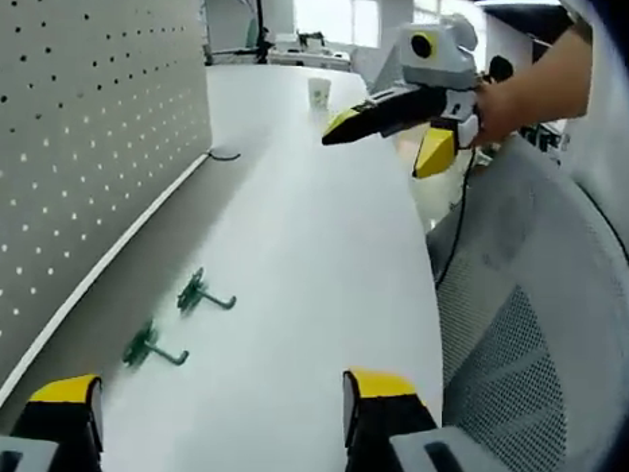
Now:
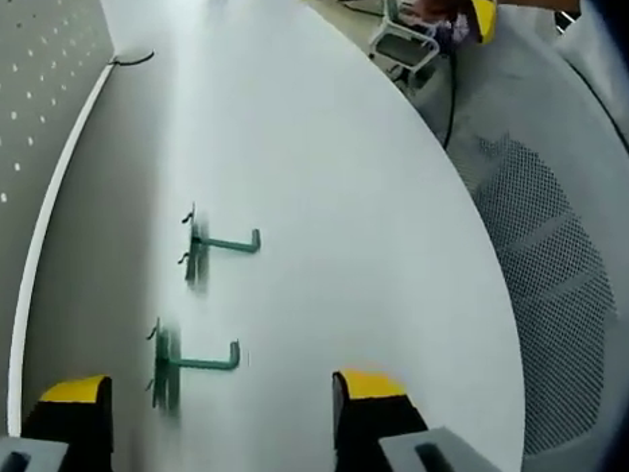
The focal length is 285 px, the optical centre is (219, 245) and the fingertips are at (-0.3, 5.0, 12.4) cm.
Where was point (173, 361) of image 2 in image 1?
[148, 345]
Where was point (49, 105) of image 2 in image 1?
[122, 182]
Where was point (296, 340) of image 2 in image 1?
[225, 367]
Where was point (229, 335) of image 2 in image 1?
[186, 346]
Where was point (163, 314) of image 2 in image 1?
[157, 320]
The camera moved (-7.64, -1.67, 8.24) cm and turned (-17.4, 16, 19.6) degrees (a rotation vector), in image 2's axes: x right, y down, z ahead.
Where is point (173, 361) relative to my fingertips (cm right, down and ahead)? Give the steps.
Same point in image 1: (148, 345)
Lens distortion: small
Without the rotation = (148, 345) rotated by (17.4, -16, -19.6) degrees = (91, 293)
Shift in x = 91 - 173 = -82 px
Pixels from centre = 91 - 219 = -128 px
Depth = (focal length * move right - pixels from centre * move ahead) / shift = (285 * (-7.64) - (-128) * 8.24) / (-82) = (-2177.4 - (-1054.72)) / (-82) = -1122.68 / (-82) = 13.7 cm
Right of the camera ~ -2.4 cm
Down from the camera ~ 6.0 cm
From the fingertips = (right, down, depth) - fingertips = (-2.4, 6.0, 13.7) - (-0.3, 5.0, 12.4) = (-2.1, 1.0, 1.3) cm
Would closing now pinch that exact spot? maybe
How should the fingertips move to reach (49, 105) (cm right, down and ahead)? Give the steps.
Same point in image 1: (122, 182)
Lens distortion: too large to triangulate
Depth by eye ~ 18.1 cm
Right of the camera ~ -13.9 cm
Down from the camera ~ -11.3 cm
From the fingertips = (right, down, depth) - fingertips = (-13.9, -11.3, 18.1) - (-0.3, 5.0, 12.4) = (-13.6, -16.3, 5.7) cm
Would closing now pinch that exact spot? no
